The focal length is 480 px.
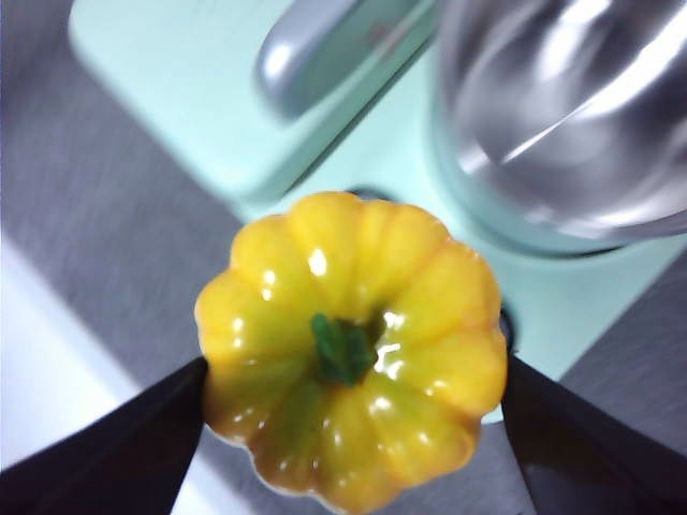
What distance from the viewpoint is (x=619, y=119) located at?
249 mm

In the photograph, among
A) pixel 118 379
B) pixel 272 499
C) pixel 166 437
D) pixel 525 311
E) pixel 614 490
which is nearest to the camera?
pixel 614 490

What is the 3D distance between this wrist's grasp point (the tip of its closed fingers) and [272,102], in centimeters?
16.4

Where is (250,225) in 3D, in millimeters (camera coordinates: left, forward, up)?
(25, 117, 7)

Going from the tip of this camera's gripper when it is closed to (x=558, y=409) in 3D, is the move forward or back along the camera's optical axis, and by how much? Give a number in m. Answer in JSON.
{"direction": "back", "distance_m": 0.032}

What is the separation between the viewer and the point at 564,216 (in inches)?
7.42

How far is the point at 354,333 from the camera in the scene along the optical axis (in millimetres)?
110

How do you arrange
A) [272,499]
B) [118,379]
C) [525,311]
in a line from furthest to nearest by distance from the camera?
[118,379], [272,499], [525,311]

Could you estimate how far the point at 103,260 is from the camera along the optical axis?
14.25 inches

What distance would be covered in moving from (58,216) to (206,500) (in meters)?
0.237

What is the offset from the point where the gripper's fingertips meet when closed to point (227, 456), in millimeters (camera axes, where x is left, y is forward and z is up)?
(88, 214, -110)

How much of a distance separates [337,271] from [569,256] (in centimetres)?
19.9

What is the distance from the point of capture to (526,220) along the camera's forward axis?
0.200m

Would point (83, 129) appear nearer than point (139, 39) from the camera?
No

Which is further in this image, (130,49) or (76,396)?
(76,396)

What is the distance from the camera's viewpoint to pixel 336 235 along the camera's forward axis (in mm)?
112

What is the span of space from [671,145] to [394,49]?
5.79 inches

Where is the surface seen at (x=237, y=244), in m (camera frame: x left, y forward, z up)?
(0.027, 0.116, 0.003)

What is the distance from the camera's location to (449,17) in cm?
20.7

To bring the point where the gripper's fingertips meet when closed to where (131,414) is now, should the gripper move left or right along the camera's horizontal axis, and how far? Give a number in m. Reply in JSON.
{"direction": "left", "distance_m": 0.042}

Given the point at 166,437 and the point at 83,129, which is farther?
the point at 83,129

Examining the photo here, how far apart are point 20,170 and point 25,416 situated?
0.188m

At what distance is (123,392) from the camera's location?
352 millimetres

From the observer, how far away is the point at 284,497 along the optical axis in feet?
1.080

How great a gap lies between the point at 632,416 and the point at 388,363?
0.271 meters

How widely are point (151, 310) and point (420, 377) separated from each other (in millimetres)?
293

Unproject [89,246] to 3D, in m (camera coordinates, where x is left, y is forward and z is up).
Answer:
(0.196, 0.365, 0.007)
